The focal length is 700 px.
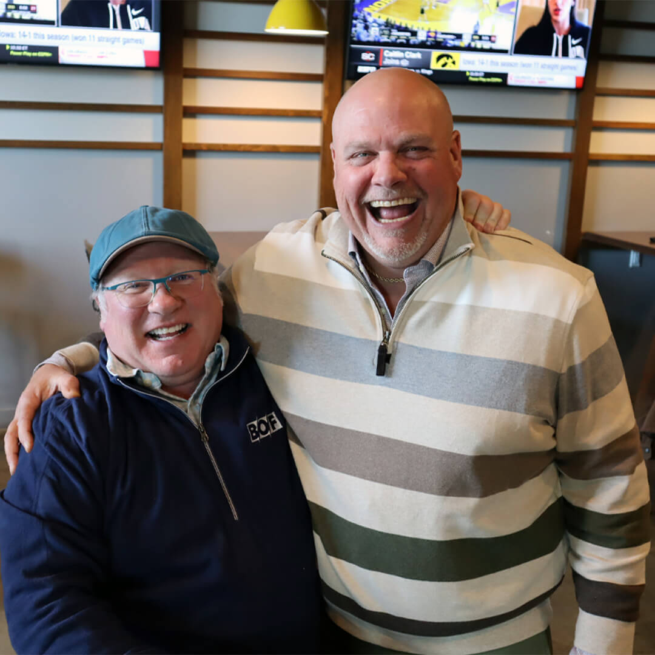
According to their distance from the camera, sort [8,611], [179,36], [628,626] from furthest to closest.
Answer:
[179,36] → [628,626] → [8,611]

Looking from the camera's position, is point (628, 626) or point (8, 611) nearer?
point (8, 611)

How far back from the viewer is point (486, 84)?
4406 mm

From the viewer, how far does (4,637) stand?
217cm

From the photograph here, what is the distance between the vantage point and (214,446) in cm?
132

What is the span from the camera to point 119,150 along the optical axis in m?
4.15

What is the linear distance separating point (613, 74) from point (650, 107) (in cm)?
39

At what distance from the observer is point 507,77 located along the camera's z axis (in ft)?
14.5

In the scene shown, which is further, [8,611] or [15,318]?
[15,318]

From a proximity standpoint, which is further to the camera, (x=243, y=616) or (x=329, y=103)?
(x=329, y=103)

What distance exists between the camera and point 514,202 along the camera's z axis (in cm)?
480

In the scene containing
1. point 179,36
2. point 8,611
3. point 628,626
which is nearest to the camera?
point 8,611

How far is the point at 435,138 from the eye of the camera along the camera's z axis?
4.61 feet

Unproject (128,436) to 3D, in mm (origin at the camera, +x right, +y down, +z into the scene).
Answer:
(-361, 197, 1262)

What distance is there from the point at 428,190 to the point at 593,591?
87 centimetres

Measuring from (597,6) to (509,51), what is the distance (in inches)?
24.9

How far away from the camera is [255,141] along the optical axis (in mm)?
4348

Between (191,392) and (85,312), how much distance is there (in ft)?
10.2

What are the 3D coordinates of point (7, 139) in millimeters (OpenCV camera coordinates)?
(-1822, -1073, 3963)

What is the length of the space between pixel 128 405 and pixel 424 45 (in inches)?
144

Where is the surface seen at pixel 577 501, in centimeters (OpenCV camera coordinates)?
(50, 35, 140)

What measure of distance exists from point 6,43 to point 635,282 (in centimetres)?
419

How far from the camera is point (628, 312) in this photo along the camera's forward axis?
15.9ft
